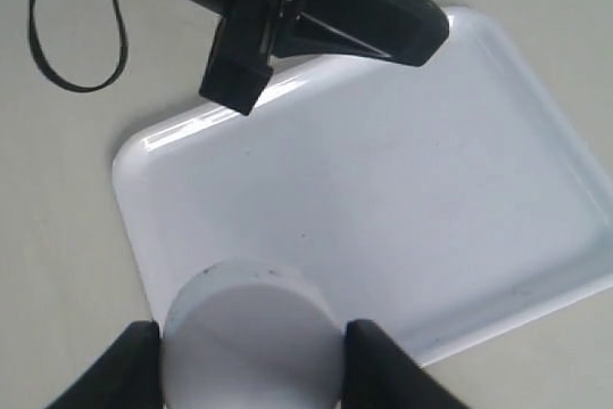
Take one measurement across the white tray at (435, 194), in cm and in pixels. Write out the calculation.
Real size: about 20.2 cm
Opposite edges: (307, 64), (428, 362)
Apparent size = sqrt((428 - 307)^2 + (362 - 64)^2) = 322 px
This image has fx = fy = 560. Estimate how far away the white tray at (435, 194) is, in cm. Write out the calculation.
Distance = focal length * real size / apparent size = 560 * 20.2 / 322 = 35.1 cm
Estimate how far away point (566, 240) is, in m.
0.316
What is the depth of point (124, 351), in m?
0.101
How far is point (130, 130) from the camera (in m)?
0.386
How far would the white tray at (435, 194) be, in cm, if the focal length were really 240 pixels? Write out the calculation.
Distance = focal length * real size / apparent size = 240 * 20.2 / 322 = 15.1 cm
